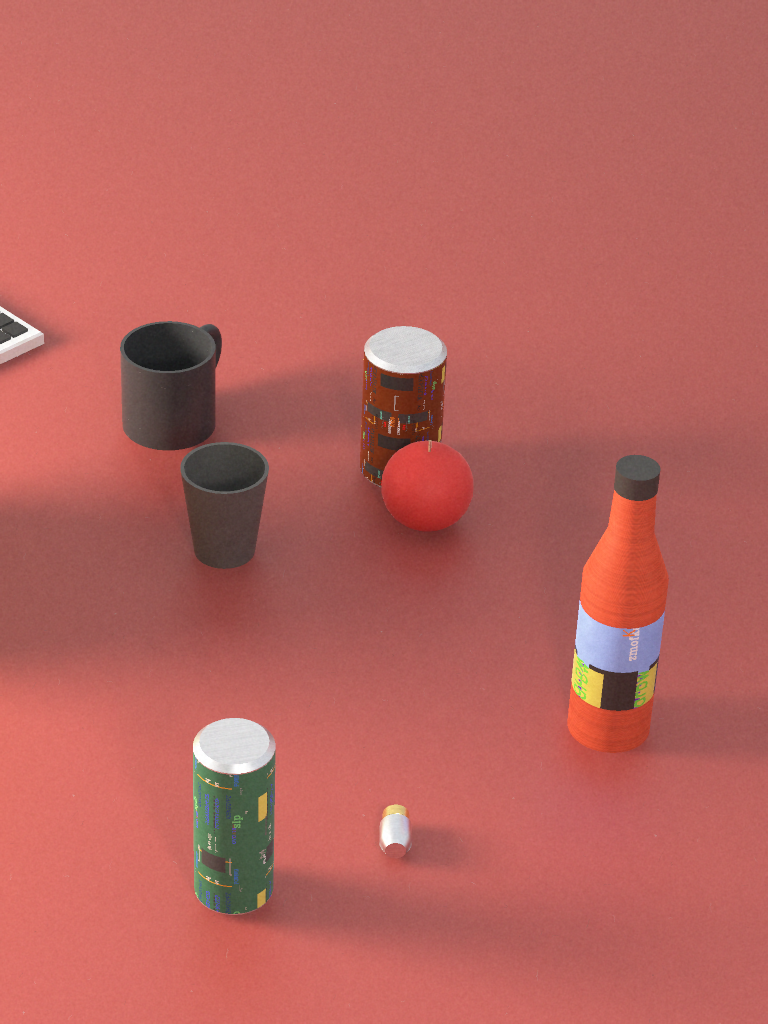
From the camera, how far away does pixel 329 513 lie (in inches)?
83.04

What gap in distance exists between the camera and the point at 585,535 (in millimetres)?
2098

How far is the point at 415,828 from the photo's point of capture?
1820 millimetres

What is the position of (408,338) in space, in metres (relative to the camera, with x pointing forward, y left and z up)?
(2.096, -0.020, 0.138)

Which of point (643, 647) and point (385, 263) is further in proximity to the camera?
point (385, 263)

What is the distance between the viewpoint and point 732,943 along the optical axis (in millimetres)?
1743

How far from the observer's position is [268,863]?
1733 mm

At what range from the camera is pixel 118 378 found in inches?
88.73

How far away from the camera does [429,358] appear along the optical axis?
6.804 ft

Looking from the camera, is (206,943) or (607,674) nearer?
(206,943)

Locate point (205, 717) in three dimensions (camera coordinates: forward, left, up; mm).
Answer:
(1905, 129, -149)

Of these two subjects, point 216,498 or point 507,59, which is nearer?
point 216,498

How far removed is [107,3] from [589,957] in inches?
57.26

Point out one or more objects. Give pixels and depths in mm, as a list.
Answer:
- mug (169, 384): 2132 mm
- cup (224, 501): 1996 mm

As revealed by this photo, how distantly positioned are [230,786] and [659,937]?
309mm

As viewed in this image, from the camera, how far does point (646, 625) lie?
1.825 meters

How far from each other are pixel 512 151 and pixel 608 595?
0.894 metres

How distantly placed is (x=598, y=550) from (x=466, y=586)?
242 millimetres
